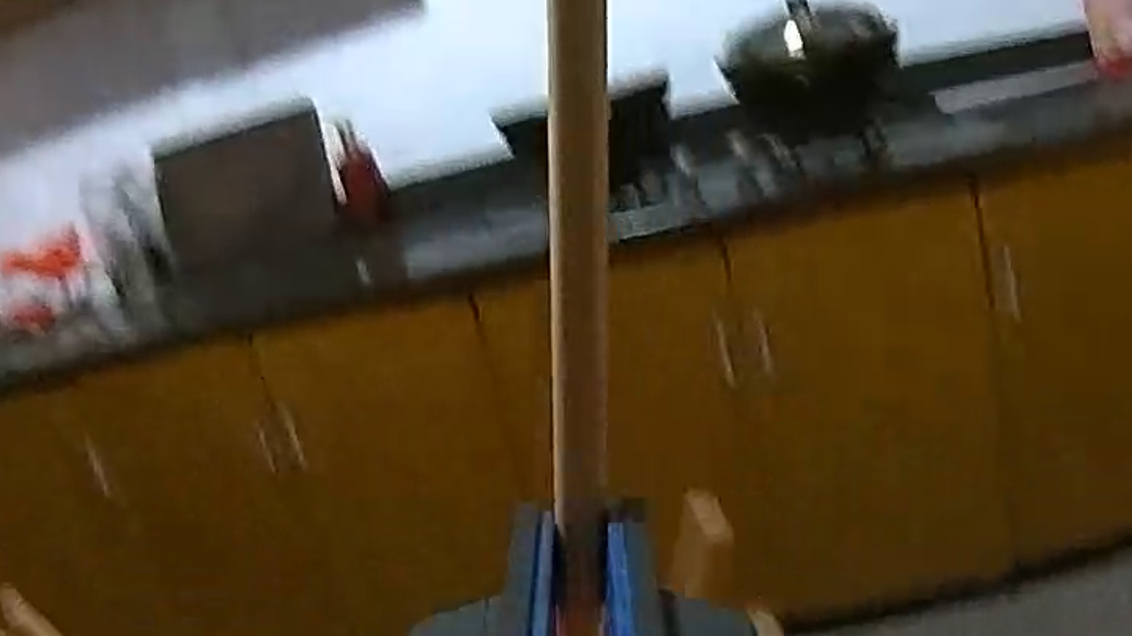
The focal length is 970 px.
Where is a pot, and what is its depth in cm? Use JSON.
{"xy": [814, 70], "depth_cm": 150.4}
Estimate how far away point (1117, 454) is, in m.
1.37
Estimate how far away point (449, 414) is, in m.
1.48
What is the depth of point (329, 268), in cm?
167.4
